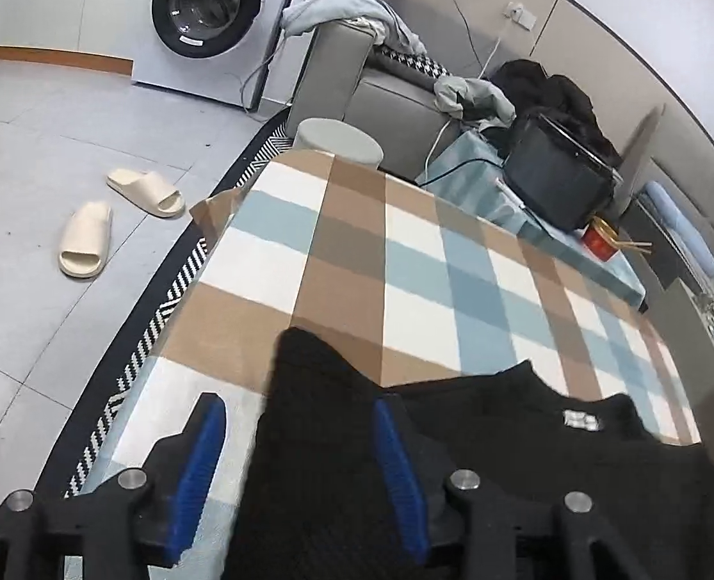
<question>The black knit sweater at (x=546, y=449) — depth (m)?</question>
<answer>0.234 meters, roughly.</answer>
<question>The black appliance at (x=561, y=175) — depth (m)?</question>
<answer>0.823 meters, roughly.</answer>
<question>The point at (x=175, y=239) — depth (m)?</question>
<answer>0.889 meters, roughly.</answer>
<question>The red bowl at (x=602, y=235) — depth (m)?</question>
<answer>0.871 meters, roughly.</answer>
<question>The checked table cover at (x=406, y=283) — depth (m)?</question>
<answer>0.321 meters, roughly.</answer>
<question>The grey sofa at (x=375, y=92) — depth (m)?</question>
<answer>1.272 meters, roughly.</answer>
